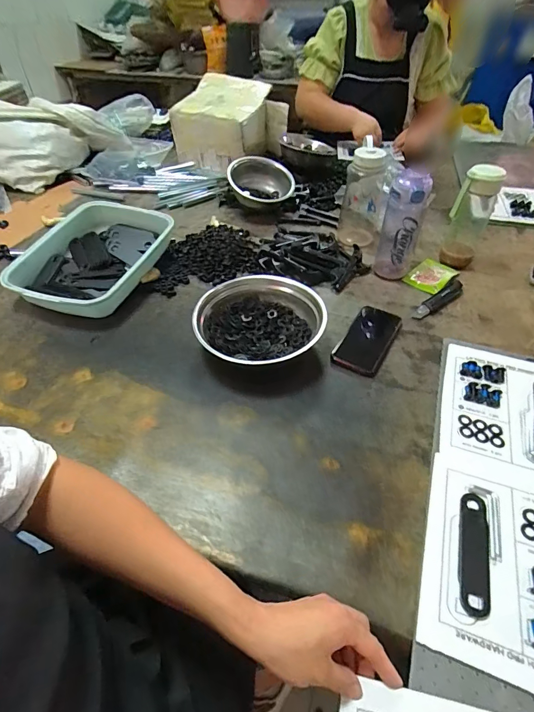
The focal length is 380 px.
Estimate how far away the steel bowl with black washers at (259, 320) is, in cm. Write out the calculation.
Edge pixels: (191, 320), (327, 320)
Physical size ≈ 23.6 cm
Size in the image = 327 − 191 = 136 px
Distance from the camera = focal length × physical size / size in the image = 380 × 23.6 / 136 = 65.9 cm
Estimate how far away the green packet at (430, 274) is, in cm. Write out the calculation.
Edge pixels: (402, 281), (458, 273)
Physical size ≈ 12.2 cm
Size in the image = √((458 − 402)² + (281 − 273)²) = 57 px
Distance from the camera = focal length × physical size / size in the image = 380 × 12.2 / 57 = 81.3 cm
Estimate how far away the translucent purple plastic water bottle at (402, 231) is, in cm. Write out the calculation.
Edge pixels: (416, 170), (385, 279)
Physical size ≈ 22.9 cm
Size in the image = √((416 − 385)² + (279 − 170)²) = 113 px
Distance from the camera = focal length × physical size / size in the image = 380 × 22.9 / 113 = 77.0 cm
